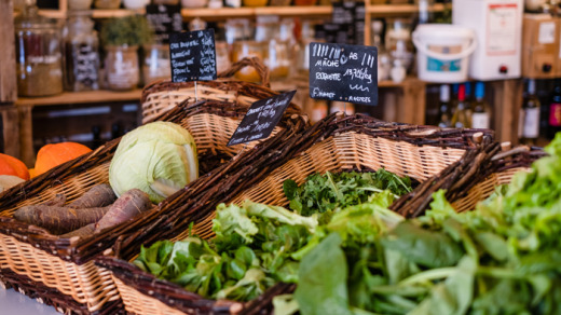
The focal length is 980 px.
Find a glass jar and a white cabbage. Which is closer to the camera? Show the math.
Glass jar: at (38, 55), depth ≈ 288.7 cm
White cabbage: at (154, 161), depth ≈ 195.4 cm
Depths: 195.4 < 288.7
Answer: white cabbage
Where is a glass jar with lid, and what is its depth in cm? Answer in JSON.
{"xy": [81, 53], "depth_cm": 303.0}
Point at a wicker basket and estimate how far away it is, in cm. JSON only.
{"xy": [205, 91], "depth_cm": 223.9}
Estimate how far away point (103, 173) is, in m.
2.058
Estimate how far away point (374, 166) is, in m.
1.968
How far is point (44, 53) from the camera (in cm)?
290.2
